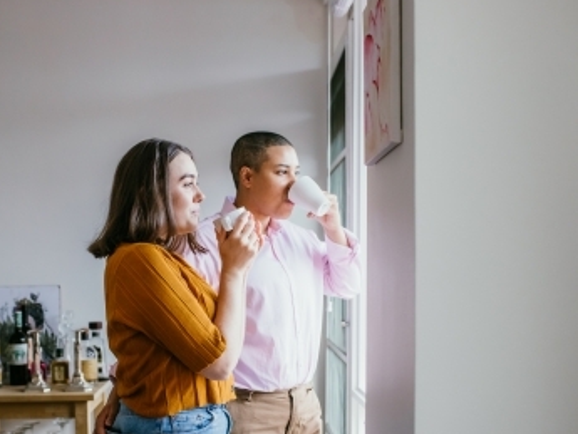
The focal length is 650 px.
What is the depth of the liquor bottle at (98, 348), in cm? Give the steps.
Edge pixels: (92, 321), (102, 378)
Real size ≈ 26.7 cm
Apparent size = √((102 − 92)² + (378 − 321)²) = 58 px
Distance from the camera = focal length × real size / apparent size = 650 × 26.7 / 58 = 299.2 cm
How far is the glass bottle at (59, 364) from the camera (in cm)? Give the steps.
Edge pixels: (58, 348), (58, 384)
Real size ≈ 15.9 cm
Apparent size = 384 − 348 = 36 px
Distance from the camera = focal length × real size / apparent size = 650 × 15.9 / 36 = 287.1 cm
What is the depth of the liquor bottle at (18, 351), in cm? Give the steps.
Edge pixels: (15, 309), (20, 385)
Real size ≈ 33.3 cm
Apparent size = √((20 − 15)² + (385 − 309)²) = 76 px
Distance from the camera = focal length × real size / apparent size = 650 × 33.3 / 76 = 284.8 cm
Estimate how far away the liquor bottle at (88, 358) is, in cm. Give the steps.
Edge pixels: (87, 328), (90, 381)
Real size ≈ 23.9 cm
Apparent size = √((90 − 87)² + (381 − 328)²) = 53 px
Distance from the camera = focal length × real size / apparent size = 650 × 23.9 / 53 = 293.1 cm
